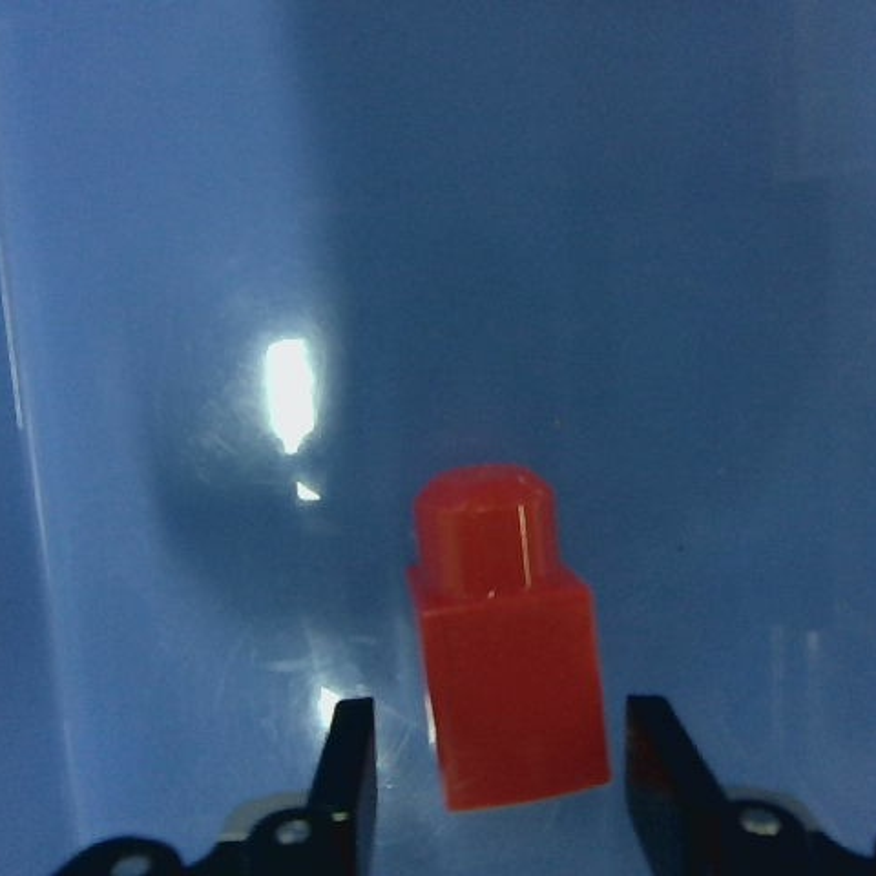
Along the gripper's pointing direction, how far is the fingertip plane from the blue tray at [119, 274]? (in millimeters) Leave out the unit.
21
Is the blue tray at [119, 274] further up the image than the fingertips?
yes
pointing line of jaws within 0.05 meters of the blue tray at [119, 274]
no
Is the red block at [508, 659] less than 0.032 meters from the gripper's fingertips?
yes
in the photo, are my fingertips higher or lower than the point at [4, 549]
lower
